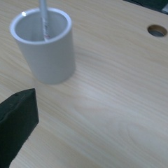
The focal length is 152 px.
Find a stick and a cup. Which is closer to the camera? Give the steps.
Stick: at (43, 19), depth: about 23.5 cm
Cup: at (44, 45), depth: about 19.9 cm
Comparison: 19.9 < 23.5
Answer: cup
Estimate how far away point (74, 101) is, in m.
0.255
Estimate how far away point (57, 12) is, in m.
0.237
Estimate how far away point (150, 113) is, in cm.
24.7
